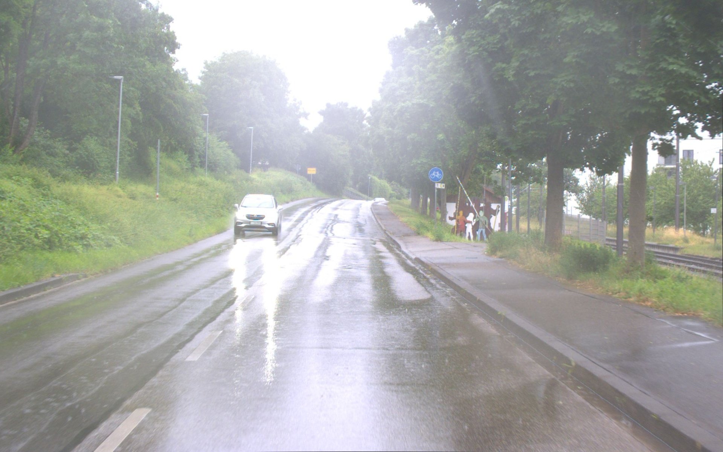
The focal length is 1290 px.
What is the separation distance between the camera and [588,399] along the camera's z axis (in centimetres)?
1063

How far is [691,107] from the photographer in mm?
20409

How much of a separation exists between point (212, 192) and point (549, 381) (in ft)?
181

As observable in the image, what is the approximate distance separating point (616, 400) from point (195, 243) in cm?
3166

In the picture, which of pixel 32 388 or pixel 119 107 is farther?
pixel 119 107

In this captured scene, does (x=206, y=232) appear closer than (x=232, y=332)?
No

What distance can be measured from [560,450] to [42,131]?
51372mm

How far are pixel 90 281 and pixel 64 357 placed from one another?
11.9m

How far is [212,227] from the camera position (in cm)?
4906

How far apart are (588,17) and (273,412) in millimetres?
12483

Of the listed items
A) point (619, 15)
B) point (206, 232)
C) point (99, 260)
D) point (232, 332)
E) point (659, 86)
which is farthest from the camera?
point (206, 232)

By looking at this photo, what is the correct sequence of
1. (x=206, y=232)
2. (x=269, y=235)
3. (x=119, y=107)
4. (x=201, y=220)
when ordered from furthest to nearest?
(x=119, y=107) → (x=269, y=235) → (x=201, y=220) → (x=206, y=232)

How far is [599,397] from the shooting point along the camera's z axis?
1053cm

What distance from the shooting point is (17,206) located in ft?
87.1

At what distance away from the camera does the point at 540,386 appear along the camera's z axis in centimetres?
1132

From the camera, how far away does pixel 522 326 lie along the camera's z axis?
51.1 feet

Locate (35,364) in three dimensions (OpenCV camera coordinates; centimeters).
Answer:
(-311, 136, 1241)

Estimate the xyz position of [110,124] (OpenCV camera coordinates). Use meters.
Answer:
(-11.83, -4.60, 61.49)

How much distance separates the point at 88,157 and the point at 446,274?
41326mm

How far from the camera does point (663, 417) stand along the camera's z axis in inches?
350

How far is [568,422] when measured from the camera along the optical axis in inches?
371

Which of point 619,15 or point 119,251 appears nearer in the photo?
point 619,15

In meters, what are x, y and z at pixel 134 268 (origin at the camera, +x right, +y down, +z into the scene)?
(-4.98, 1.04, 28.67)
